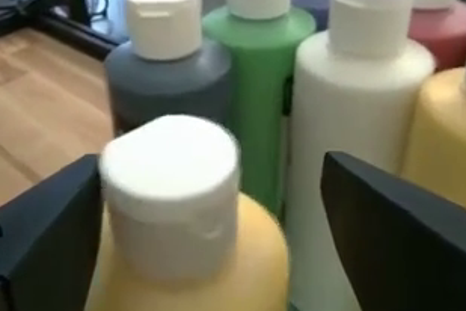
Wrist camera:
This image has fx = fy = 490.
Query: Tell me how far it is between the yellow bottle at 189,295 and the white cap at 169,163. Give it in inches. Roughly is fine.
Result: Roughly 1in.
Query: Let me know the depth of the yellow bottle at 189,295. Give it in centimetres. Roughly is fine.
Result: Roughly 9cm.
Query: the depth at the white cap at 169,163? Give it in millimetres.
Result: Roughly 93mm.
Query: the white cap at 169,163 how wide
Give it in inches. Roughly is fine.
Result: Roughly 1in.
